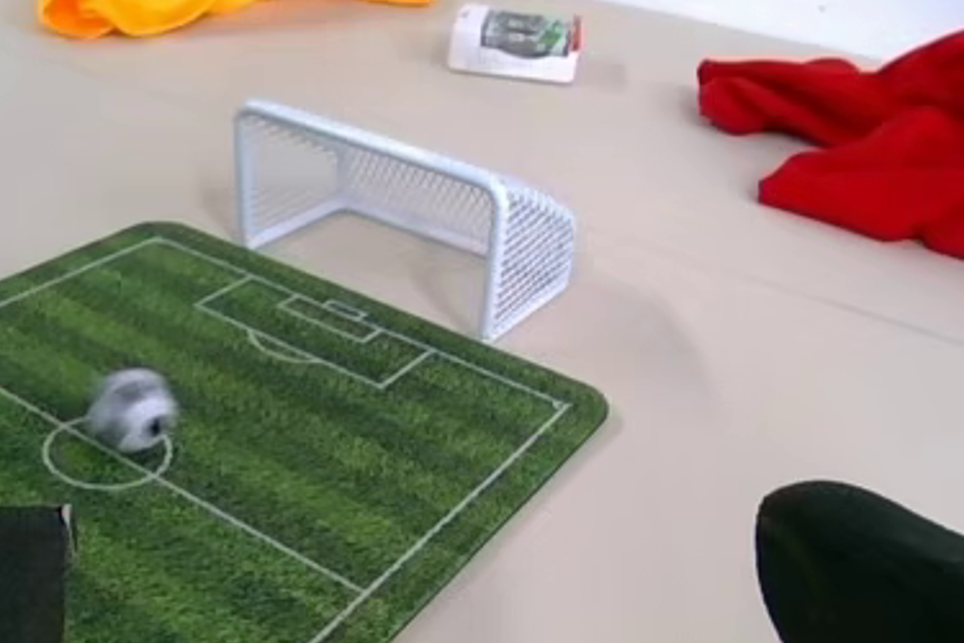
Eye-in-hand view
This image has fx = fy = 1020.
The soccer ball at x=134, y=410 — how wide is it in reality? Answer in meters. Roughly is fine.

About 0.02 meters across.

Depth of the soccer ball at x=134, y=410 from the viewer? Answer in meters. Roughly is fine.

Roughly 0.28 meters.

